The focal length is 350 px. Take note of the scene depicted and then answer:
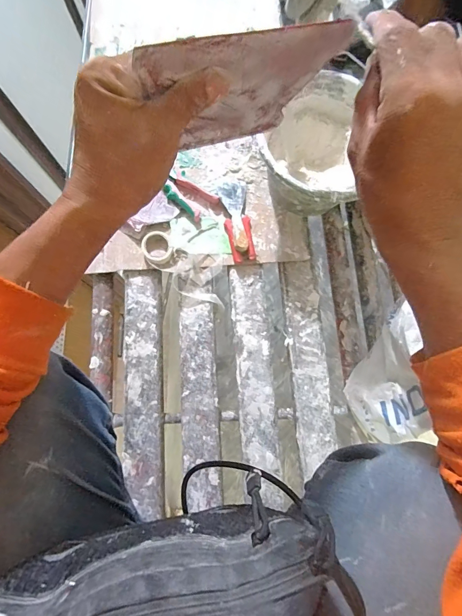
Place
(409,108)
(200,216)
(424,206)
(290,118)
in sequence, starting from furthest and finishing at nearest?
(200,216)
(290,118)
(424,206)
(409,108)

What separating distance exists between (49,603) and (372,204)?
0.322 m

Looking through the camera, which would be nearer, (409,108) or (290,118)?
(409,108)

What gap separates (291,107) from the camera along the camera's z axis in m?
0.629

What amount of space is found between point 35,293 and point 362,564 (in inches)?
11.97

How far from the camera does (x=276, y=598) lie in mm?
196

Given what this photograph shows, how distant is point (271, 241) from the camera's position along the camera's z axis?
701 mm

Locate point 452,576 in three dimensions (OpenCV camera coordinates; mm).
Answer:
(139, 168, 219)

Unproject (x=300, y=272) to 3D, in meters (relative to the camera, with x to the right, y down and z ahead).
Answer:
(0.137, -0.071, 0.695)

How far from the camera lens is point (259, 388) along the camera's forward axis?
641mm

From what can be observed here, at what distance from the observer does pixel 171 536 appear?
232mm

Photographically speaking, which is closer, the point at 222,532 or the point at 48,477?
the point at 222,532

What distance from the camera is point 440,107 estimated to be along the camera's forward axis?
0.195 m

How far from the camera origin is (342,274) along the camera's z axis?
2.286 feet

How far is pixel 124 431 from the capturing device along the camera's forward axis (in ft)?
2.075

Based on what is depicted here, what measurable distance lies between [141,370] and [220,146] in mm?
510

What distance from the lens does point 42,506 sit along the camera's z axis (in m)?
0.285

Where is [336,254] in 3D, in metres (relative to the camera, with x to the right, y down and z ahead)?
(0.210, -0.108, 0.701)

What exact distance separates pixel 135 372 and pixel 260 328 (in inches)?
9.74

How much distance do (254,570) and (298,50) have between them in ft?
1.140

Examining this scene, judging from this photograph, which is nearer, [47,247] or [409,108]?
[409,108]

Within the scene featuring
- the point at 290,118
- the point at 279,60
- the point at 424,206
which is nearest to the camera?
the point at 424,206

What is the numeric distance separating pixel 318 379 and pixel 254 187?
41.0 centimetres
